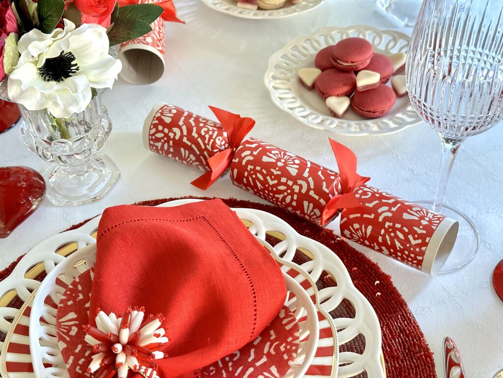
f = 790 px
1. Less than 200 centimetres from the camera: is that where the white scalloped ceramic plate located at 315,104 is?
Yep.
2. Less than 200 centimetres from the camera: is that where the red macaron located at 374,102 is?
Yep.
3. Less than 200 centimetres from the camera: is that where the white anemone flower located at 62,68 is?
Yep.
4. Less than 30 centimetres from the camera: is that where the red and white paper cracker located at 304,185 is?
Nope.
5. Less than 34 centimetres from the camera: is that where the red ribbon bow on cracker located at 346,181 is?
Nope.
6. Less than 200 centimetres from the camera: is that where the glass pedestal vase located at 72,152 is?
Yep.
